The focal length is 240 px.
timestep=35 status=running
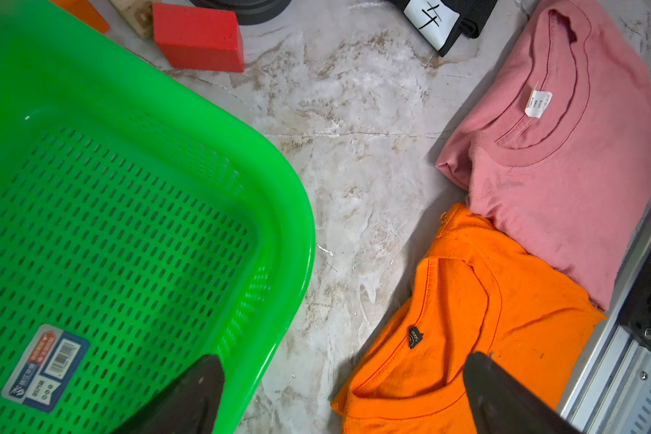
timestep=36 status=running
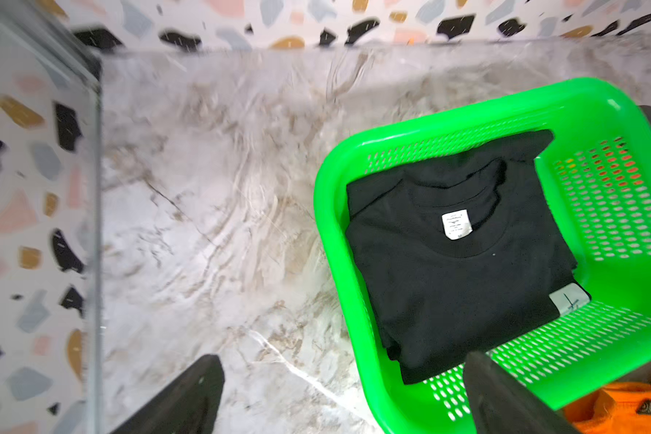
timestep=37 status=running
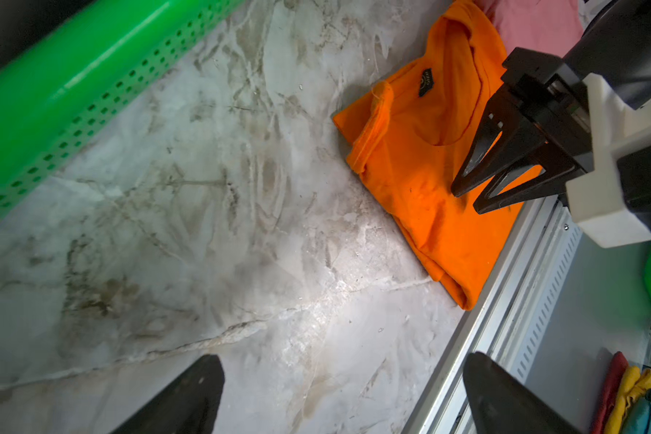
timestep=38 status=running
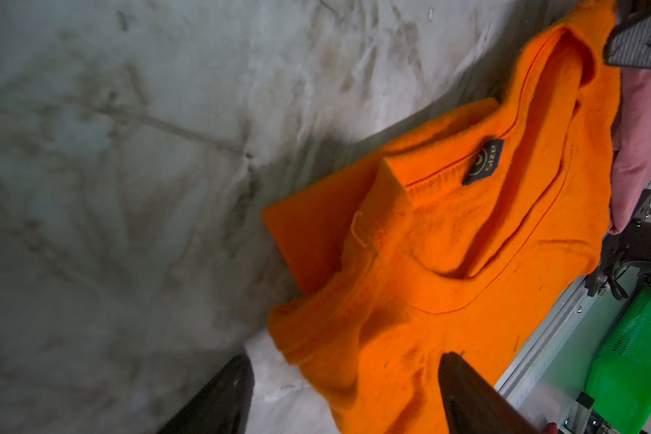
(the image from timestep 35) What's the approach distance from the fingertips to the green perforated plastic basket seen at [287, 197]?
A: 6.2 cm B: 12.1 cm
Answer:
A
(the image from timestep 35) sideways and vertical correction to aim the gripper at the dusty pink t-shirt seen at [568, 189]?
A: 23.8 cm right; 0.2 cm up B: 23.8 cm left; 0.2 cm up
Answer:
A
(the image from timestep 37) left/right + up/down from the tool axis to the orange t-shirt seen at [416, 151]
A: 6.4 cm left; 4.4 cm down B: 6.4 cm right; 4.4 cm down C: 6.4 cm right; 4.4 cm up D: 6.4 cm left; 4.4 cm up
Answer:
C
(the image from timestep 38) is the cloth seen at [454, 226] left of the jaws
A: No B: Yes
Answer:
A
